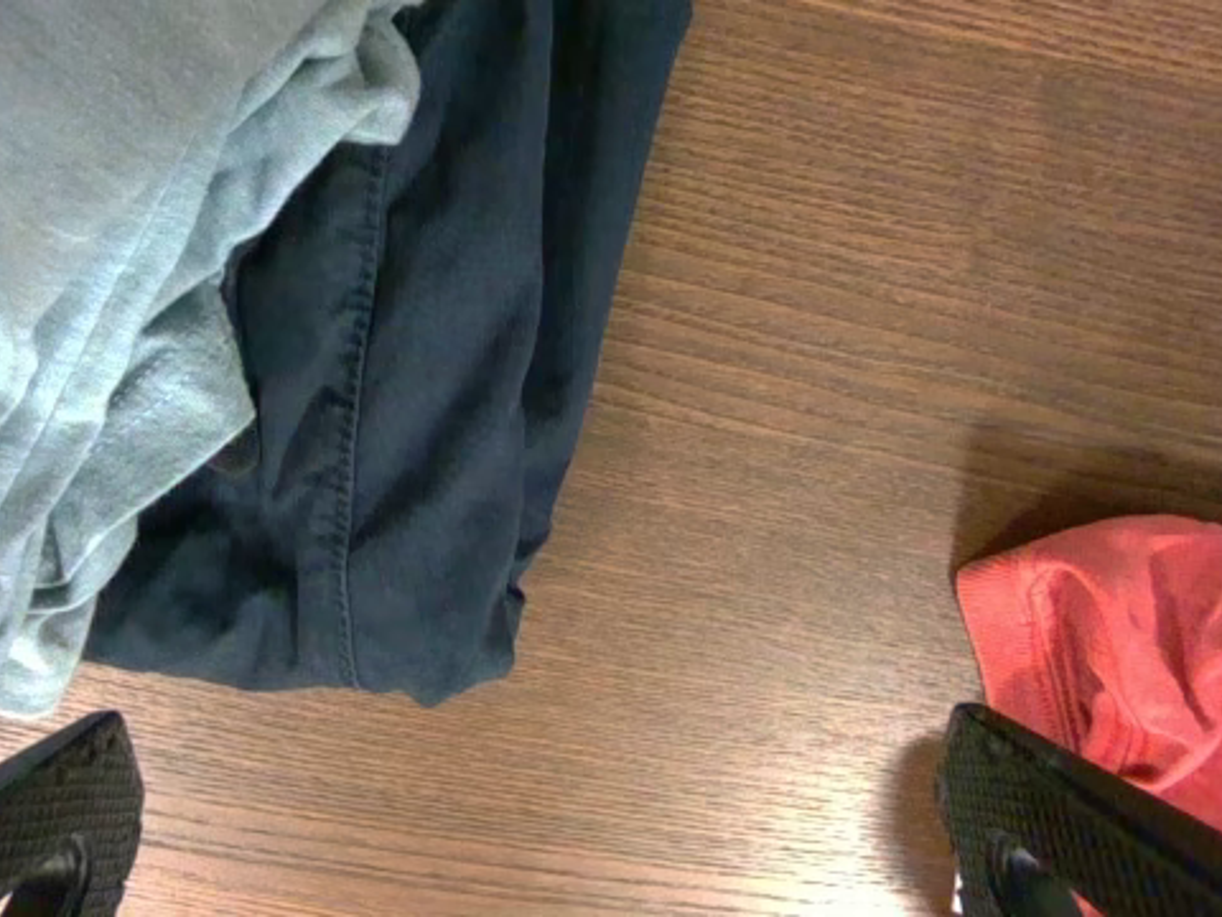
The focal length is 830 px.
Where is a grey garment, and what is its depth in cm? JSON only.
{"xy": [14, 164], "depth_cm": 11.9}
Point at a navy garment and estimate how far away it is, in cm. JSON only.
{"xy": [329, 559], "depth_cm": 18.2}
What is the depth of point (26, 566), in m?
0.154
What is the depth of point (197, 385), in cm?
15.9
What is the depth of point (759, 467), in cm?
22.2
